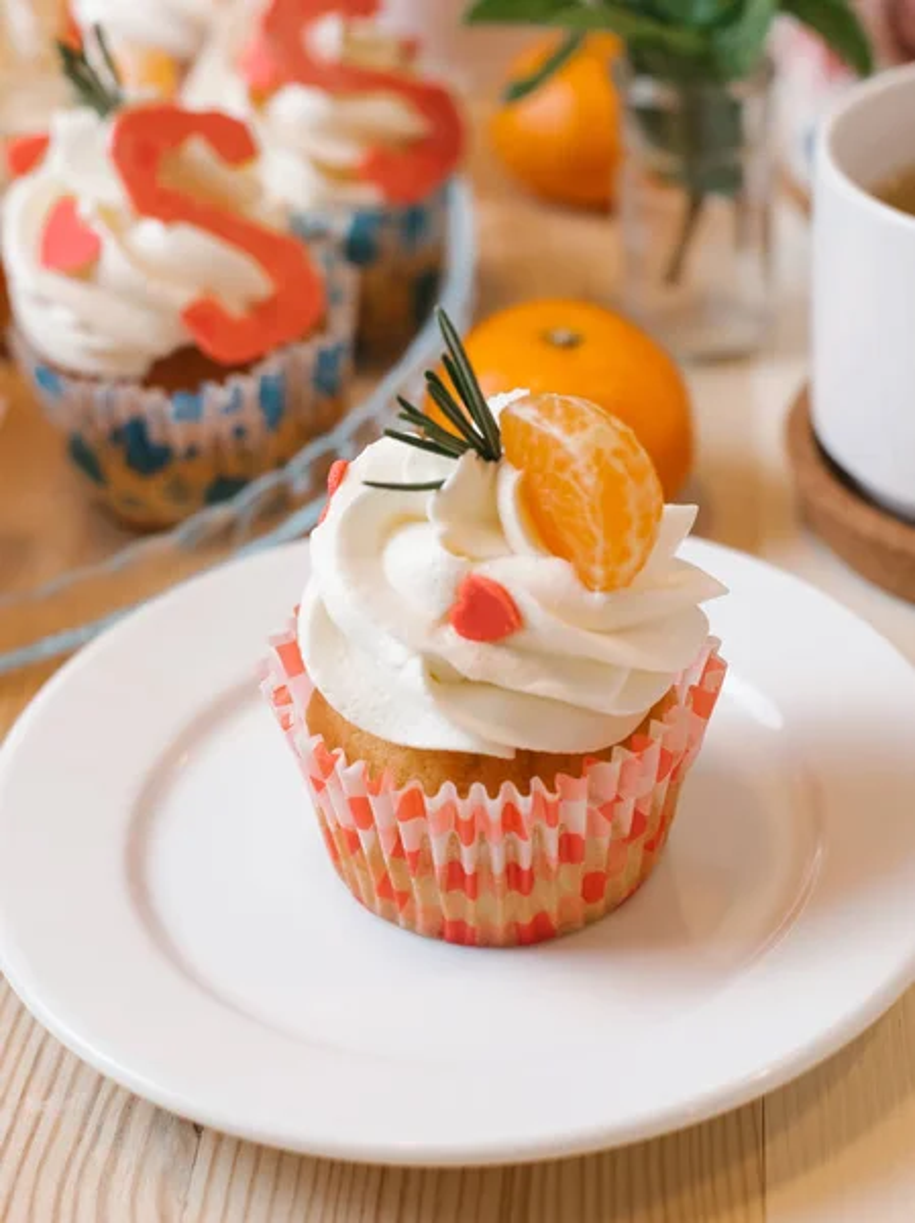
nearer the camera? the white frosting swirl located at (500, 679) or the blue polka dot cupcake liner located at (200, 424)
the white frosting swirl
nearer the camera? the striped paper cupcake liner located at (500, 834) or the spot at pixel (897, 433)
the striped paper cupcake liner located at (500, 834)
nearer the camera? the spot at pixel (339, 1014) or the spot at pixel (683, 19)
the spot at pixel (339, 1014)
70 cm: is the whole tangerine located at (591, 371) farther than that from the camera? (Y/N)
N
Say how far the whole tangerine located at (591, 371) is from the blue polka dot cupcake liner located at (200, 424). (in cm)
8.7 cm
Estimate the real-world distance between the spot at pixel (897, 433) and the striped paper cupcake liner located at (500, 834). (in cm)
13.4 cm
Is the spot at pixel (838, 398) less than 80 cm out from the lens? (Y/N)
Y
